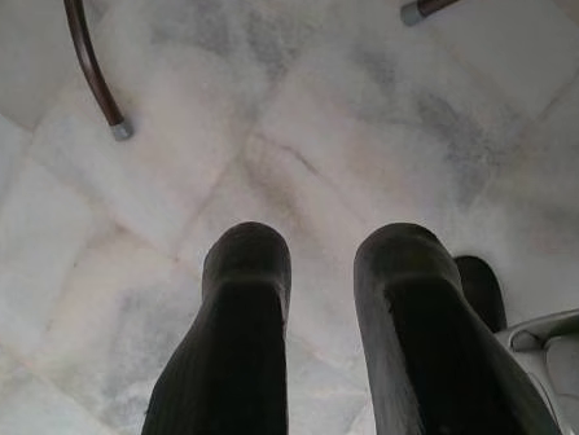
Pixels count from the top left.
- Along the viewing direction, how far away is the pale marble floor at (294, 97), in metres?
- around 0.628 metres
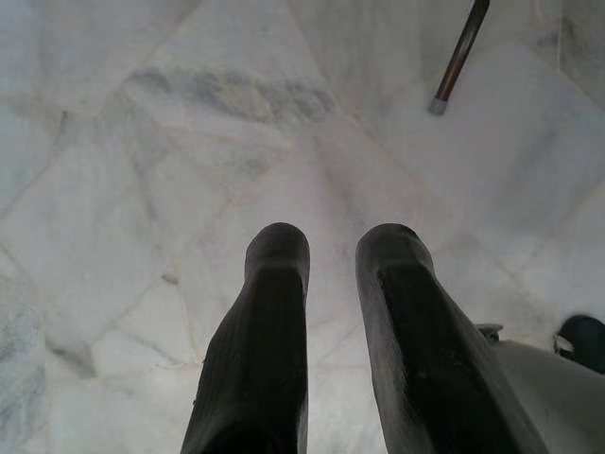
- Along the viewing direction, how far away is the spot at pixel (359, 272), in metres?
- around 0.089 metres
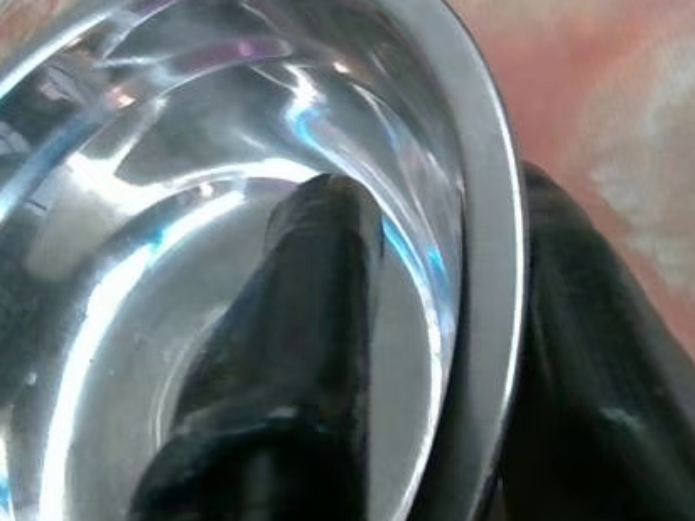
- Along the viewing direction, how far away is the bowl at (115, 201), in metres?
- around 0.169 metres
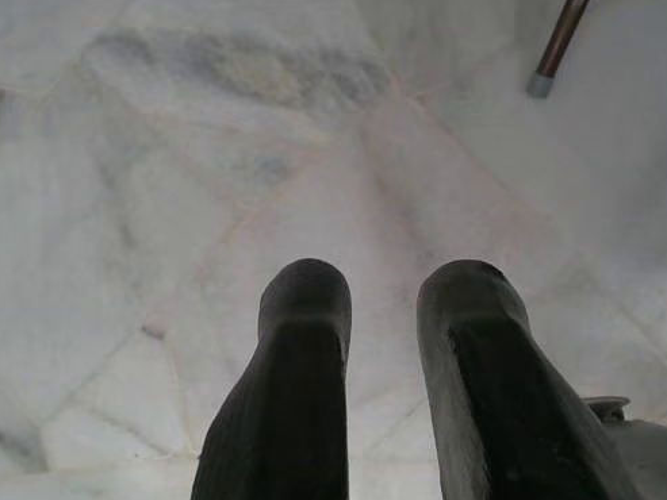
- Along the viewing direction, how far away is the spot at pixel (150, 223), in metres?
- around 0.643 metres
